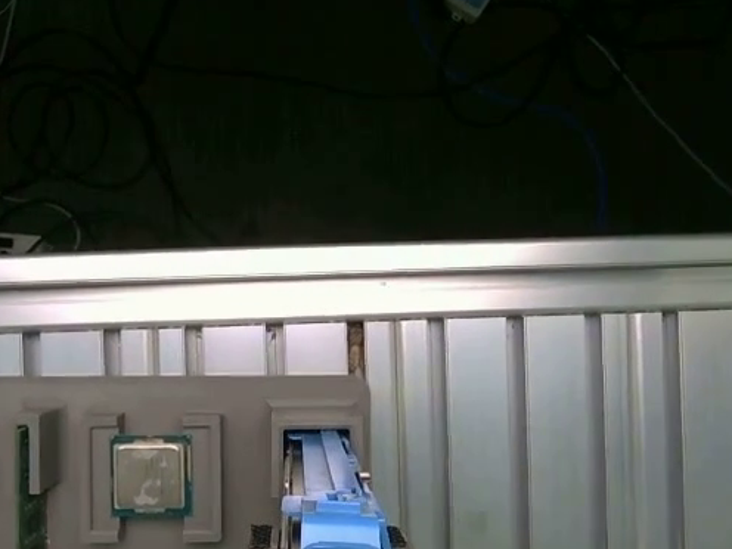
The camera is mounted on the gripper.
Query: Ignore everything else; how wide is the processor chip near x=148, y=465? Answer in centimeters. Return JSON.
Result: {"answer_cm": 3.5}
Query: What's the distance to the grey holder block near x=204, y=524 from the camera position? Answer in centimeters. Return JSON.
Result: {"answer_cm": 26.9}
Query: What's the camera depth reading for the processor chip near x=148, y=465? Answer in centimeters. Return JSON.
Result: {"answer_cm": 26.7}
